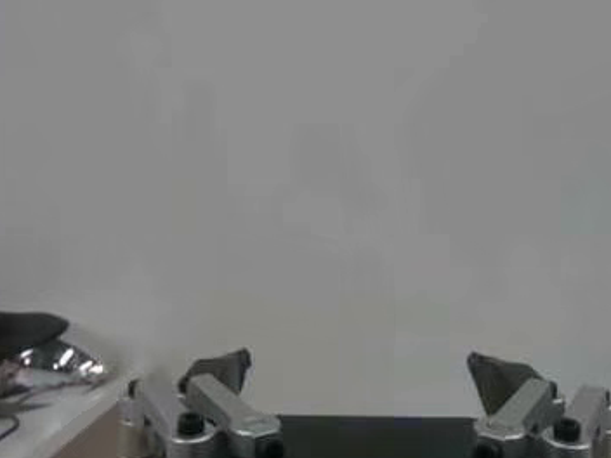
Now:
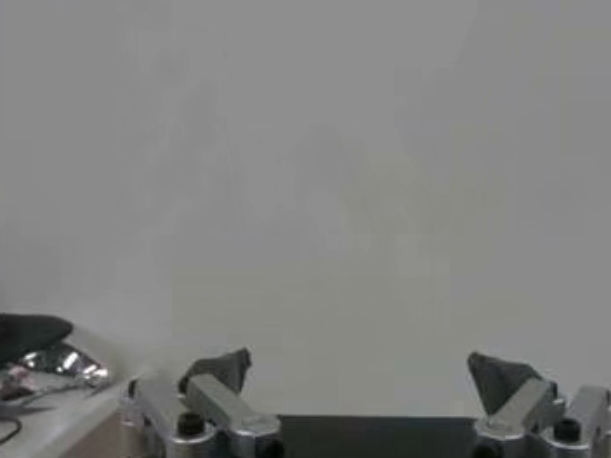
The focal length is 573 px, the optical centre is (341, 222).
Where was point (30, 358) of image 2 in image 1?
[25, 355]
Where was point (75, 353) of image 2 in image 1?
[71, 349]
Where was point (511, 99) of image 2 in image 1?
[500, 93]
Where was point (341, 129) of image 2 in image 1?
[332, 124]
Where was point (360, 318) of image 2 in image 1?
[353, 311]
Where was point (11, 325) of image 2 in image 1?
[6, 323]
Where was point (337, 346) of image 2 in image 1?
[331, 339]
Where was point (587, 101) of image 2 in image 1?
[575, 94]
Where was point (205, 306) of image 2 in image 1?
[200, 301]
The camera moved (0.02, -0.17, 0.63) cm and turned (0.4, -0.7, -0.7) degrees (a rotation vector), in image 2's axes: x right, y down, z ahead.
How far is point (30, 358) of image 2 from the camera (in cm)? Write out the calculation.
Same point in image 1: (25, 355)
Lens distortion: small
With the camera's turn undone = (25, 355) rotated by (-0.4, 0.7, 0.7) degrees = (32, 355)
Disparity in y = 355 - 358 = -3 px, too small to triangulate
Estimated depth ≈ 65.0 cm
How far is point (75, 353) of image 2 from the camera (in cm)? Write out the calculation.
Same point in image 1: (71, 349)
Lens distortion: small
With the camera's turn undone = (71, 349) rotated by (-0.4, 0.7, 0.7) degrees = (78, 349)
Disparity in y = 349 - 353 = -4 px, too small to triangulate
Estimated depth ≈ 66.4 cm
